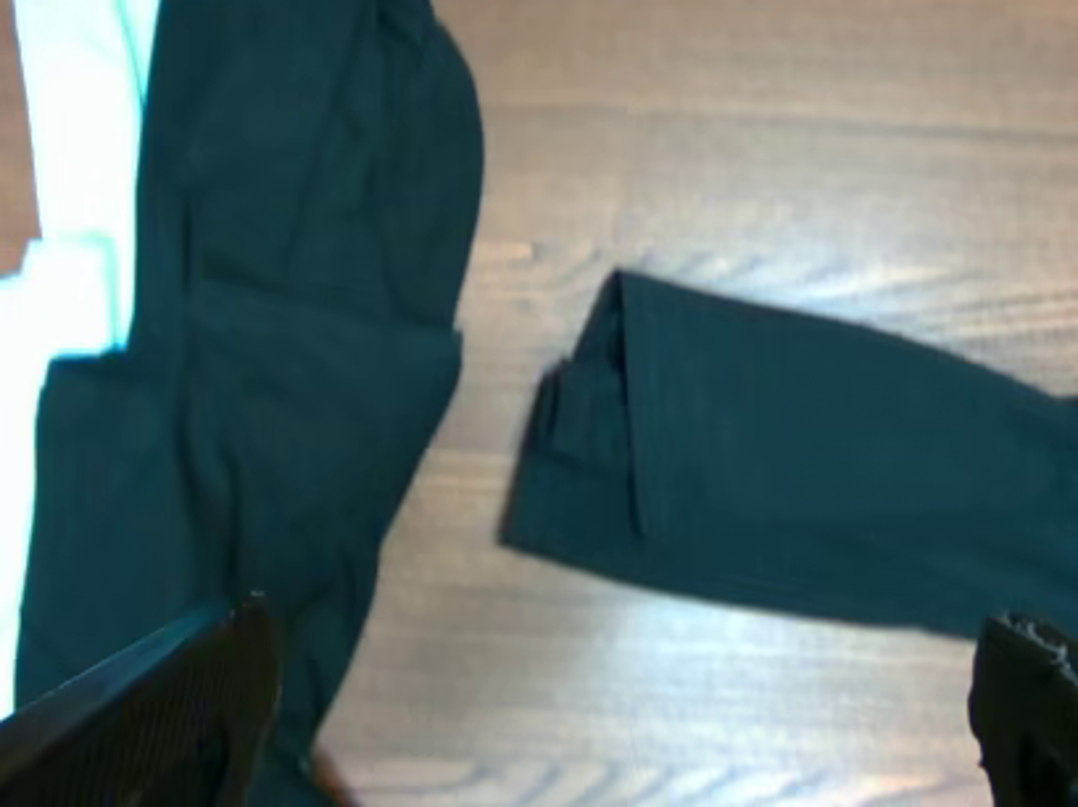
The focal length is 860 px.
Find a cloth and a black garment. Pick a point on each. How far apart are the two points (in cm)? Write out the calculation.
Cloth: at (51, 309), depth ≈ 46.0 cm
Black garment: at (233, 439), depth ≈ 44.6 cm
Difference across the image ≈ 12.6 cm
Depth difference = 46.0 - 44.6 = 1.4 cm
Total distance = sqrt(difference across the image^2 + depth difference^2) = sqrt(12.6^2 + 1.4^2) = 12.7 cm
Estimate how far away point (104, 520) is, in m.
0.430
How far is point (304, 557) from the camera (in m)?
0.446
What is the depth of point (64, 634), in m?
0.425
